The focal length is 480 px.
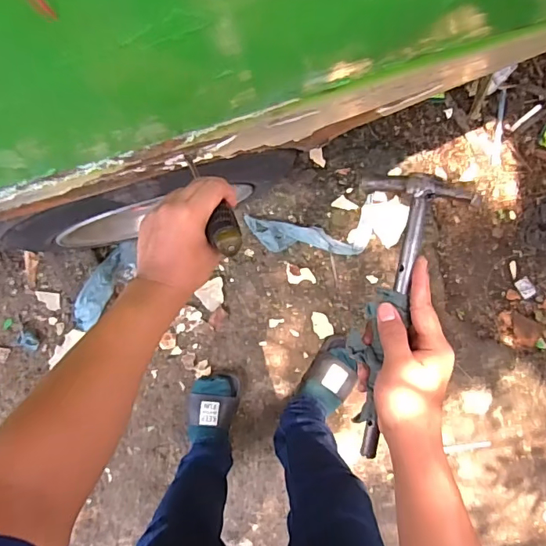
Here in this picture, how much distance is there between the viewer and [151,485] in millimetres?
1149

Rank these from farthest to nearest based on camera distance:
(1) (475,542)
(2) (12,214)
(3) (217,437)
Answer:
(3) (217,437) > (2) (12,214) > (1) (475,542)

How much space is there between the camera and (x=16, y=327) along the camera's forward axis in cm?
112.8

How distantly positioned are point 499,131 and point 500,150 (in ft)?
0.139

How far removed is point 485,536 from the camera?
1139 millimetres

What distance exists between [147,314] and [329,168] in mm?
781

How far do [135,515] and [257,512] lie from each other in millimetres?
299

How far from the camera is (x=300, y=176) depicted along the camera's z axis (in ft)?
3.681

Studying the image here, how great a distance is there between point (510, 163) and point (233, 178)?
70.5cm

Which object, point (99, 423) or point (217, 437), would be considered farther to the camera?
point (217, 437)

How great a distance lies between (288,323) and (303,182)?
32.9 cm

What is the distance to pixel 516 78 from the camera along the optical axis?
110.9 cm

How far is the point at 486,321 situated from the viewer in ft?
3.710

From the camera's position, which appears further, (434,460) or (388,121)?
(388,121)

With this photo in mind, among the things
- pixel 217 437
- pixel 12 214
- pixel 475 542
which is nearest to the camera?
pixel 475 542

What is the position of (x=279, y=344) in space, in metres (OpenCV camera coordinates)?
(0.018, 0.176, 1.139)

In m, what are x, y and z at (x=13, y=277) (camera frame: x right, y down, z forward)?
(-0.584, 0.017, 1.122)

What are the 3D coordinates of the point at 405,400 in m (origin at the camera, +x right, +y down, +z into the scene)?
(0.106, 0.103, 0.369)

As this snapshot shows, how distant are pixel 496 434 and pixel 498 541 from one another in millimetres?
293

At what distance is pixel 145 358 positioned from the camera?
416mm

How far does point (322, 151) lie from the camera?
3.655 ft

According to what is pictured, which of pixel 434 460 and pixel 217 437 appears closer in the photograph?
pixel 434 460

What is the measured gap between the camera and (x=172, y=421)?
1.156 meters
